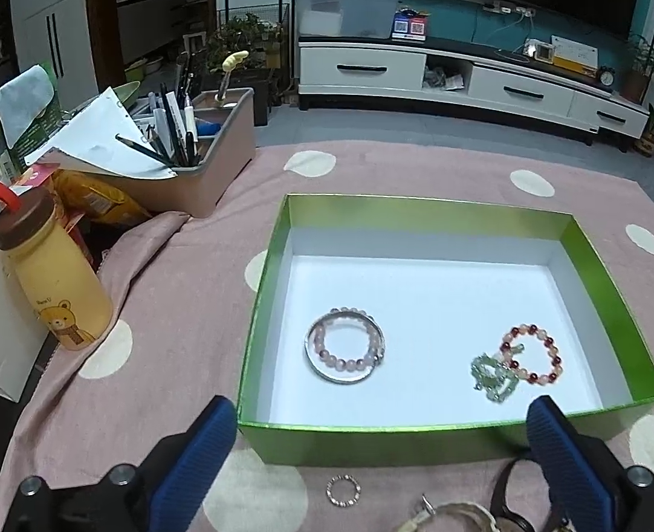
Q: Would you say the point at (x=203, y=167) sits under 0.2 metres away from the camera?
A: No
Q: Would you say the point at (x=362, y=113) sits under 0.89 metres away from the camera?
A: No
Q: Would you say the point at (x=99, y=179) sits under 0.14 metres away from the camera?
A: No
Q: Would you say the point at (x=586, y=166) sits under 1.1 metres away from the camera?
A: No
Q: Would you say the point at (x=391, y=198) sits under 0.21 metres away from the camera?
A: No
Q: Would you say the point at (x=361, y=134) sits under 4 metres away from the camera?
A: Yes
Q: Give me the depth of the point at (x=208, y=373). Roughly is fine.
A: 0.28 metres
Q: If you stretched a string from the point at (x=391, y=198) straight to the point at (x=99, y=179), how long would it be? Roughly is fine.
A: 0.30 metres
